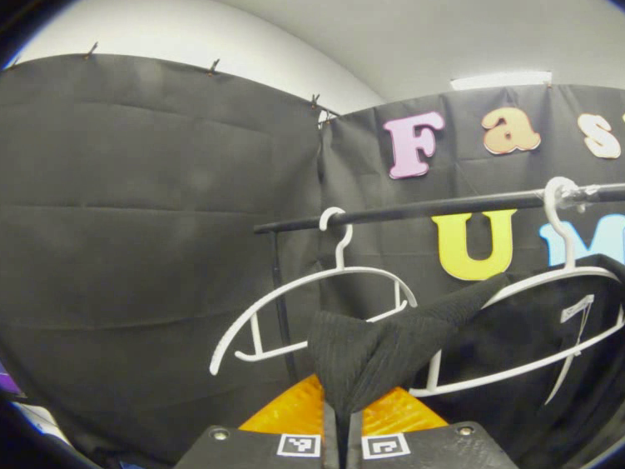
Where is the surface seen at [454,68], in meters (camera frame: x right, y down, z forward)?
(1.508, -2.111, 2.088)

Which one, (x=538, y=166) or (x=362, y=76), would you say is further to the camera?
(x=362, y=76)

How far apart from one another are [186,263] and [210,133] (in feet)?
1.823

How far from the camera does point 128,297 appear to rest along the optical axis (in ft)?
2.090

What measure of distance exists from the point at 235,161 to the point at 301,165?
0.371 metres

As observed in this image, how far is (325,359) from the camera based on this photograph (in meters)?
0.115

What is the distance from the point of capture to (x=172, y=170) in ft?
2.597

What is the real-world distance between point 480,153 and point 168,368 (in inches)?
57.26

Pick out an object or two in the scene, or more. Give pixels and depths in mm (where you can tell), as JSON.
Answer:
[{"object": "empty white hanger", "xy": [315, 297]}, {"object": "black knit garment", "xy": [382, 347], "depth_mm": 116}, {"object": "black rail", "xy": [474, 202], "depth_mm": 244}]

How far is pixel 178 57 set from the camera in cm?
83.2

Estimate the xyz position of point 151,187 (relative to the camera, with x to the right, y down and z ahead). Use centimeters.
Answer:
(-52.1, -16.8, 73.5)

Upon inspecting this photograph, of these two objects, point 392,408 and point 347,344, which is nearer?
point 392,408

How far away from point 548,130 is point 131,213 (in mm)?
1504

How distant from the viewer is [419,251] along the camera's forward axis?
0.969 metres

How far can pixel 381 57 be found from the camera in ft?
7.106

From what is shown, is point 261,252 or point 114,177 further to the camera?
point 261,252

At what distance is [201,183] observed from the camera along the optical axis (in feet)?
2.861

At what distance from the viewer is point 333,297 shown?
117.4cm
